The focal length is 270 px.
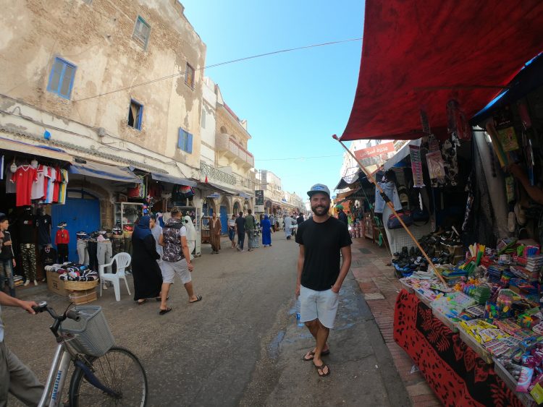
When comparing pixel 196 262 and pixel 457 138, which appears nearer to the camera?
pixel 457 138

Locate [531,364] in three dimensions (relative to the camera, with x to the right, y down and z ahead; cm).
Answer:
(142, 88, 147)

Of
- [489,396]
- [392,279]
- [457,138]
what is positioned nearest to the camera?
[489,396]

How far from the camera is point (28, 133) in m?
7.05

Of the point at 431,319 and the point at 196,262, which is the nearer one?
the point at 431,319

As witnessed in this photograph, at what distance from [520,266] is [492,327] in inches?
35.0

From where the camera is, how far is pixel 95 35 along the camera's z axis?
904 cm

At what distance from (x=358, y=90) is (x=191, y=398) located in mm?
3510

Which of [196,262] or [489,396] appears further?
[196,262]

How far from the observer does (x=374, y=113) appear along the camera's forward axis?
3471 mm

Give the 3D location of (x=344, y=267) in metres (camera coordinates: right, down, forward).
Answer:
(0.74, 0.65, 2.72)

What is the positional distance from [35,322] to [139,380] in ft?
11.8

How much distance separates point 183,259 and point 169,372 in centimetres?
222

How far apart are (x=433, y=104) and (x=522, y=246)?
6.35 feet

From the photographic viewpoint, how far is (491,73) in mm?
2838

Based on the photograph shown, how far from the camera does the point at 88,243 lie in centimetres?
735

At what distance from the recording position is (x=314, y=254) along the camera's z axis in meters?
2.80

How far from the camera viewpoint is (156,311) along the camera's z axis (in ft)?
15.8

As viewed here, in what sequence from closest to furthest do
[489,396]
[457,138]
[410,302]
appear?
[489,396], [410,302], [457,138]

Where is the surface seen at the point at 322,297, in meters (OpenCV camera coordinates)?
(0.52, 0.97, 2.76)

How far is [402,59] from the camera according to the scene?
2.48m

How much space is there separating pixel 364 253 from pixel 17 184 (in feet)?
32.3

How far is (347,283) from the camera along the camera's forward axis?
621 centimetres
